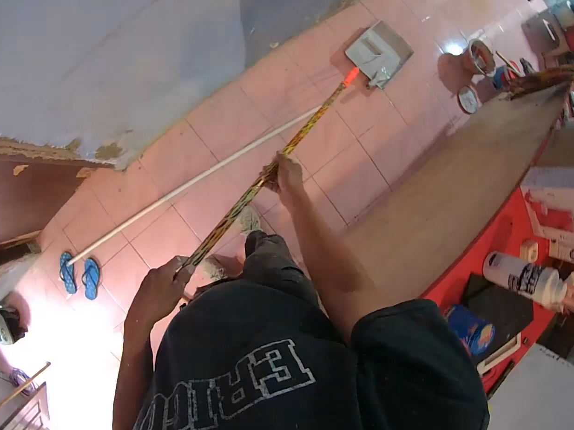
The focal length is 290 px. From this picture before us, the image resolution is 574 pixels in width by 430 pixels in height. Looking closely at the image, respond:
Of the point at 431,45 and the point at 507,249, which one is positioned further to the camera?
the point at 431,45

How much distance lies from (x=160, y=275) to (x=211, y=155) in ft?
2.949

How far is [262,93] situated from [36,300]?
170.0cm

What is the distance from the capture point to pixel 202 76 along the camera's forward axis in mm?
980

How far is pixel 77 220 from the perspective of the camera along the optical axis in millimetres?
1165

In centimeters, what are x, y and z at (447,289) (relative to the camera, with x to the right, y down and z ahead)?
(38.9, 18.0, 59.6)

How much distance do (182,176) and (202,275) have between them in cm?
46.2

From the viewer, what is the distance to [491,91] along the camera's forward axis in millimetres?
1447

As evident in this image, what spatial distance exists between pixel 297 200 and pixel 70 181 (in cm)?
113.9

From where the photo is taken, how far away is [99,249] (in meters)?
1.213

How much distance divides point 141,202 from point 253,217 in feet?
1.762

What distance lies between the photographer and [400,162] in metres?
1.396

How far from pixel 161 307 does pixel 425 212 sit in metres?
0.928

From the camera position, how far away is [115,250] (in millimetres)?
1226

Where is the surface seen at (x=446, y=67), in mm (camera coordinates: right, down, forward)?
(970, -837, 1333)

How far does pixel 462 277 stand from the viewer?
1.969 ft

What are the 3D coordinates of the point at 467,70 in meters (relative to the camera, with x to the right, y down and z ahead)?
(1.185, -0.876, 1.387)

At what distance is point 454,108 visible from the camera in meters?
1.417

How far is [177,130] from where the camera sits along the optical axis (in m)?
1.203
